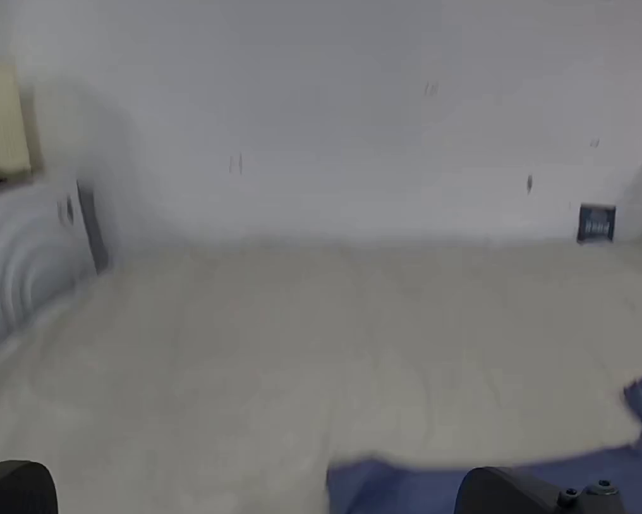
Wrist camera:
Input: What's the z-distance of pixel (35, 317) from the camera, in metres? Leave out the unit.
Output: 0.853
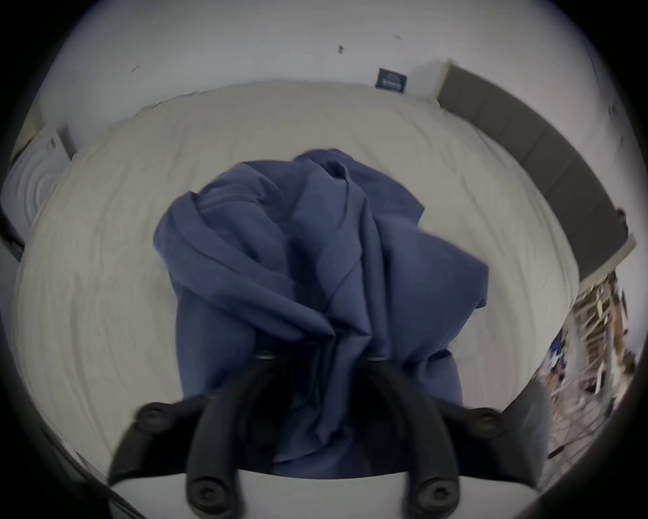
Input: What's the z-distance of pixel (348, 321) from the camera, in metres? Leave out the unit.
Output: 0.101
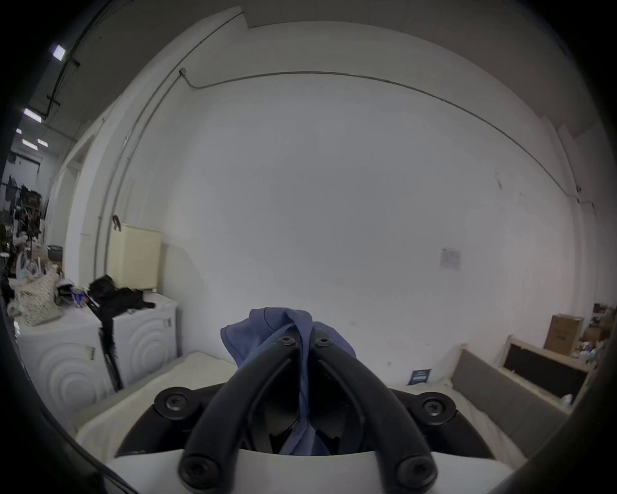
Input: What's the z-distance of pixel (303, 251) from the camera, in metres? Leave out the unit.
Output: 1.142
